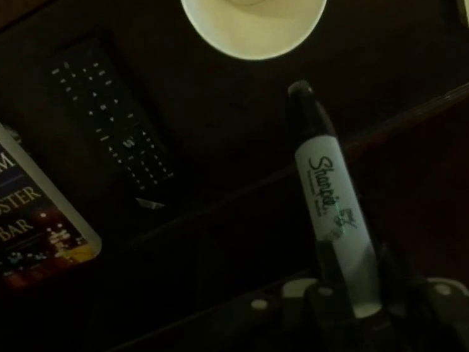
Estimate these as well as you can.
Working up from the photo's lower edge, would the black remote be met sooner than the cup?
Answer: Yes
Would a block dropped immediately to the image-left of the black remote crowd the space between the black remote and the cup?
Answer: No
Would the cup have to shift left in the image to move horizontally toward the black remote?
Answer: Yes
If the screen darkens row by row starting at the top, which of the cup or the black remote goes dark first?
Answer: The cup
